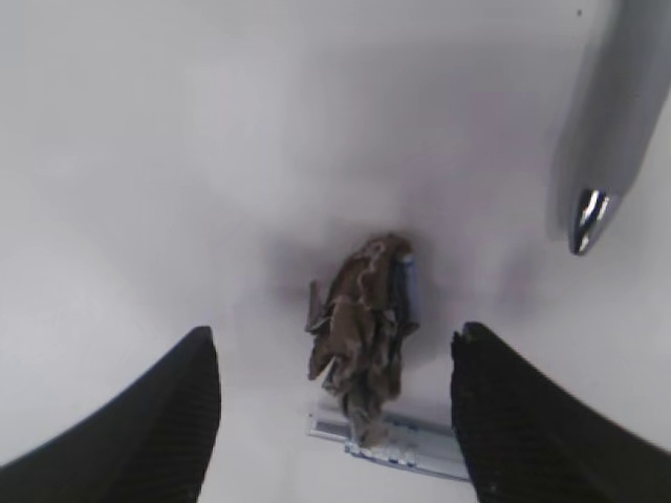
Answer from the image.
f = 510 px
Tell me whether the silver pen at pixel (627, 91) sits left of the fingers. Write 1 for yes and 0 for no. 0
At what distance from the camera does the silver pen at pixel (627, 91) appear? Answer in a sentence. I'd estimate 93mm.
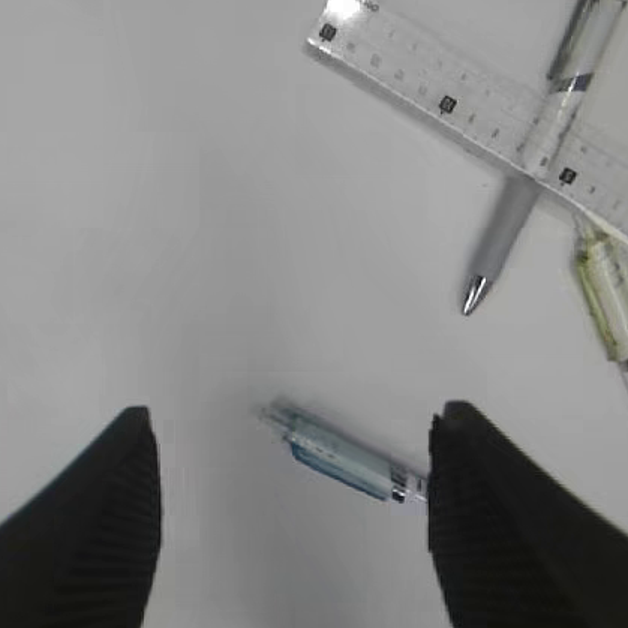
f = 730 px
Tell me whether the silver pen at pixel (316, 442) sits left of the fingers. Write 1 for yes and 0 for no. 0
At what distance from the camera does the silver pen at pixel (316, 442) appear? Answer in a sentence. I'd estimate 274mm.
